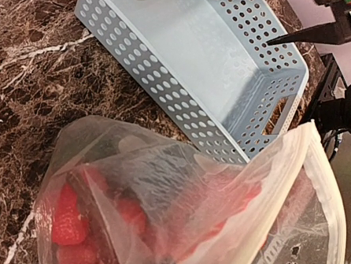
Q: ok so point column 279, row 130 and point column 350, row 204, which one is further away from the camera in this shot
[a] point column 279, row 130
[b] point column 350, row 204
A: [b] point column 350, row 204
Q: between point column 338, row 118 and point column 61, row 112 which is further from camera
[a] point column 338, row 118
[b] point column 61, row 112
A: [a] point column 338, row 118
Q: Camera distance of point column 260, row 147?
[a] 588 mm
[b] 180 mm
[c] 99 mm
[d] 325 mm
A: [d] 325 mm
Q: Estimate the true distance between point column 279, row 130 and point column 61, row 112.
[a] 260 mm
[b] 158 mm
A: [a] 260 mm
